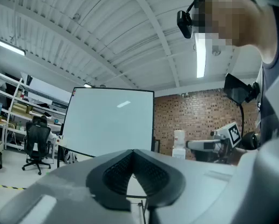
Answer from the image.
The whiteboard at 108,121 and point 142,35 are five feet apart.
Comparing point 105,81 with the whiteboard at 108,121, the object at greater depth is point 105,81.
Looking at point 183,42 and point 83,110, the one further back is point 183,42.
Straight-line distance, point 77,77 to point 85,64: three feet.
